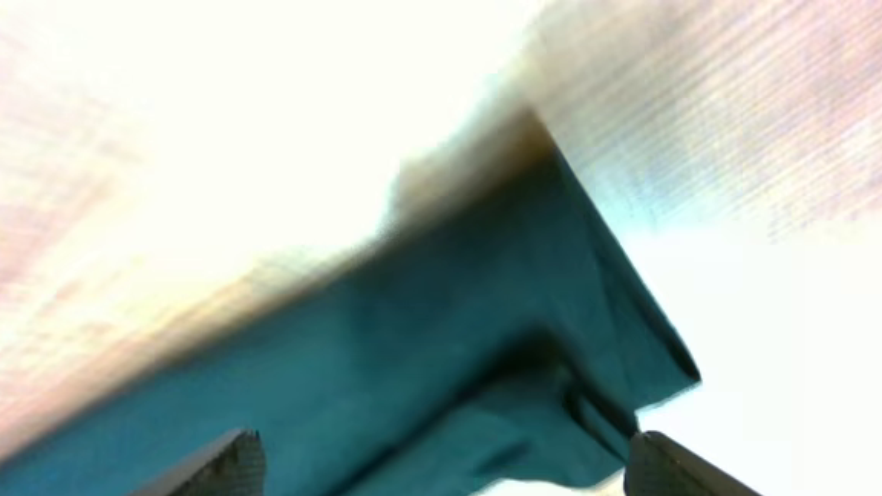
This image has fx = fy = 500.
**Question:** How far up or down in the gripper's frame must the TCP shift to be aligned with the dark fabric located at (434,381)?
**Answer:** 6.3 centimeters down

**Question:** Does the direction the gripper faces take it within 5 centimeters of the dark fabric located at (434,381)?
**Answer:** Nope

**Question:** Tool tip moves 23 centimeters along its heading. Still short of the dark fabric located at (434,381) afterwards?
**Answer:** Nope

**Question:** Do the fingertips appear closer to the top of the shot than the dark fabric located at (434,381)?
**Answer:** Nope

